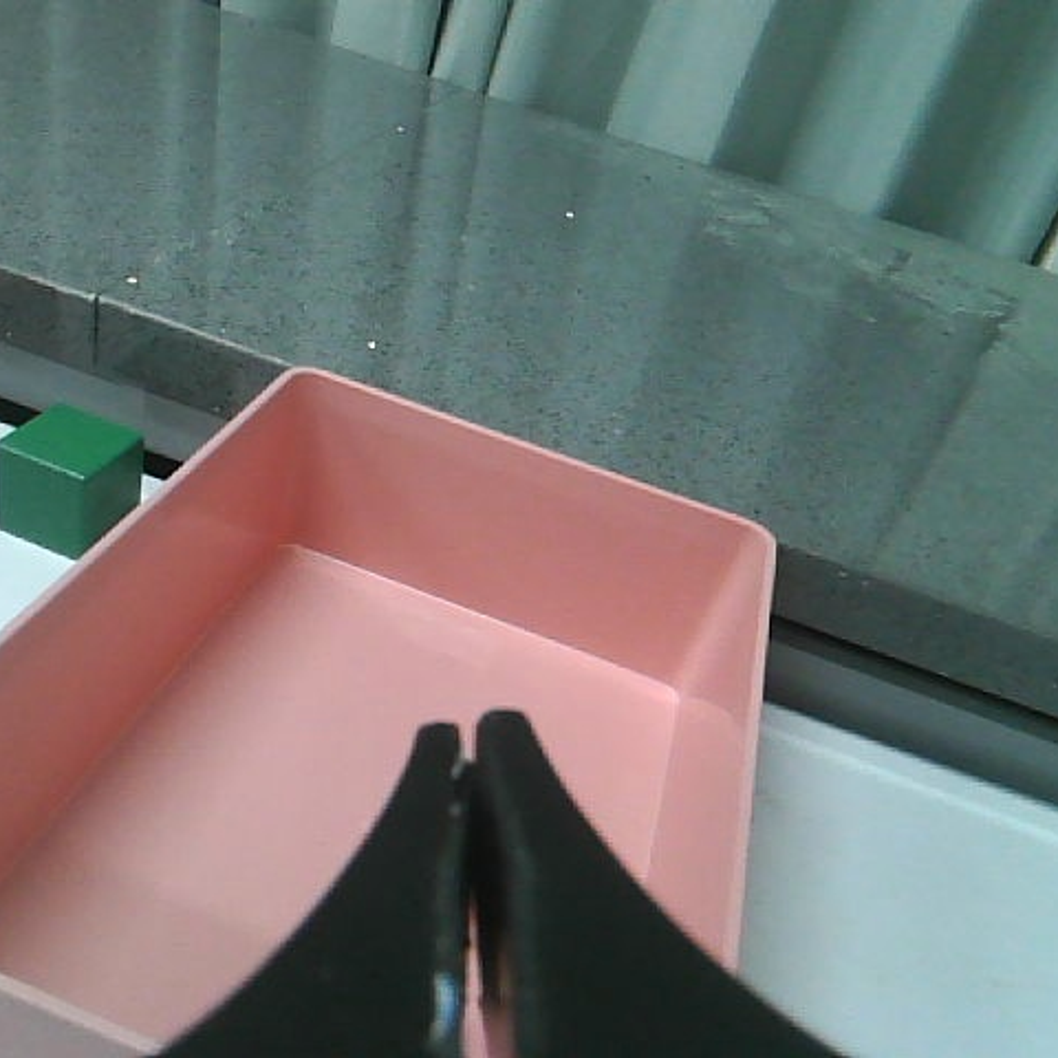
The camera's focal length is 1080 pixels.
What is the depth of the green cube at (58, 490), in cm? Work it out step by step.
True span ≈ 6.6 cm
Endpoints: (39, 542), (88, 415)
Span in the image = sqrt((88 - 39)^2 + (542 - 415)^2) = 136 px
Depth = focal length * true span / span in the image = 1080 * 6.6 / 136 = 52.4 cm
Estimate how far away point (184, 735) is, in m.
0.44
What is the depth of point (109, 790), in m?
0.41
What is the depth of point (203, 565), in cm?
46.8
